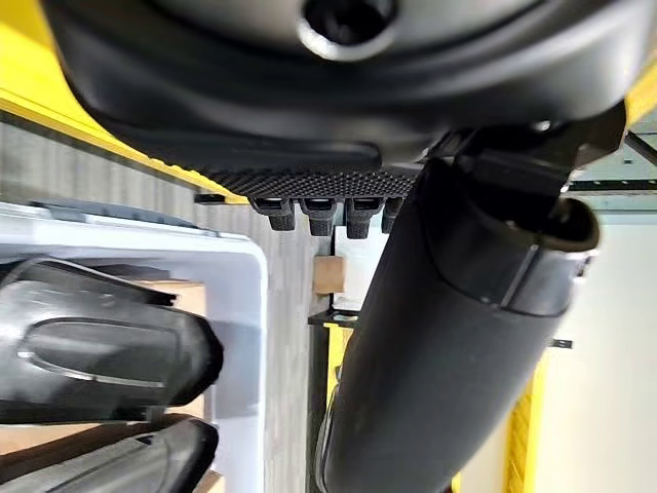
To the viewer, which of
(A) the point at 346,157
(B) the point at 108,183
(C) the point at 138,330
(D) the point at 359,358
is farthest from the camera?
(B) the point at 108,183

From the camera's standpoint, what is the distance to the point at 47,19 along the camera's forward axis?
42mm

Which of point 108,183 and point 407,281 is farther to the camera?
point 108,183

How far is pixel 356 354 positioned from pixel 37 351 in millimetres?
310

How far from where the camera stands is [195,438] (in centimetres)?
42.0

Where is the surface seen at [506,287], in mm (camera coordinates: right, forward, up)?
(32, 60, -6)

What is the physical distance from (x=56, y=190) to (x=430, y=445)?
790 mm

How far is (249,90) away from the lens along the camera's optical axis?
0.049 meters

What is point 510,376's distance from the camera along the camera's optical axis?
0.233 ft

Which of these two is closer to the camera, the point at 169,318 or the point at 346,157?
the point at 346,157

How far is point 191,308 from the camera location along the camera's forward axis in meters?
0.445

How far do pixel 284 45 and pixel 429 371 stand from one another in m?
0.069

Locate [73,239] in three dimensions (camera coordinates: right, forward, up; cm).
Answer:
(-18.7, 21.3, 1.3)

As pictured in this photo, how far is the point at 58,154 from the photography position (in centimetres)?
59.3

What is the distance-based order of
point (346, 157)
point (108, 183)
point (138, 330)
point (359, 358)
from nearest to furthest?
point (346, 157), point (359, 358), point (138, 330), point (108, 183)

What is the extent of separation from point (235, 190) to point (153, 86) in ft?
0.156

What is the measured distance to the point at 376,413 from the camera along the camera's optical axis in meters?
0.083

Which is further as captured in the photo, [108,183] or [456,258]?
[108,183]

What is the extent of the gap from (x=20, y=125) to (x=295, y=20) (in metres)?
0.781

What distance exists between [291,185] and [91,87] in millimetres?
50

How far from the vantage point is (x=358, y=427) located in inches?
3.47

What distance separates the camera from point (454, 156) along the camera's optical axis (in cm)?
6.3

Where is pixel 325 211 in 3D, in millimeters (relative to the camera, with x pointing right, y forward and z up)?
(-8, 137, 21)
